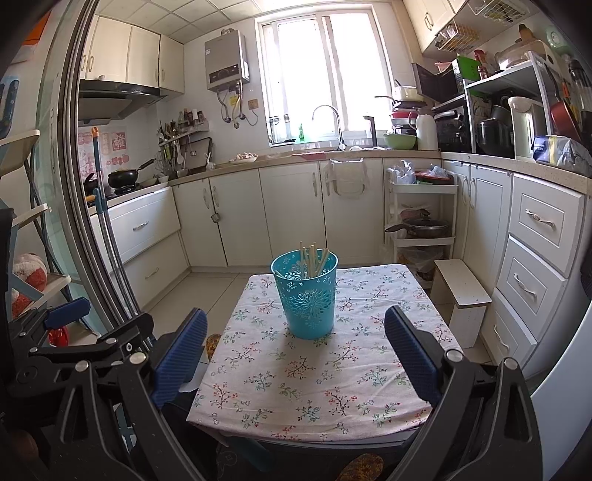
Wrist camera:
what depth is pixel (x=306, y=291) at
39.2 centimetres
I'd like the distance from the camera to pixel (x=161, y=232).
135.7 centimetres
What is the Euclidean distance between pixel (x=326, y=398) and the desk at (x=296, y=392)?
5.2 centimetres
